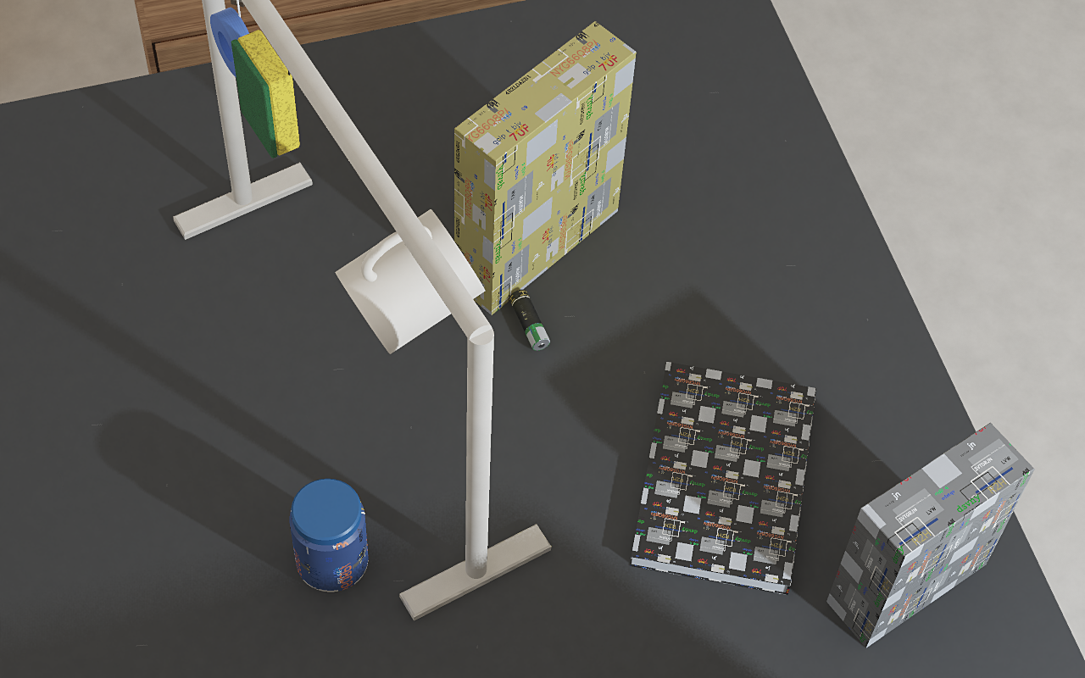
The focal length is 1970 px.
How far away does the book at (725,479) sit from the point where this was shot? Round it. 2.1 m
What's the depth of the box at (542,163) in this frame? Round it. 2.0 m
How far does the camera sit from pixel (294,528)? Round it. 1.9 m
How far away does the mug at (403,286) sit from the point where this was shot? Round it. 1.7 m
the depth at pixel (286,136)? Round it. 1.9 m
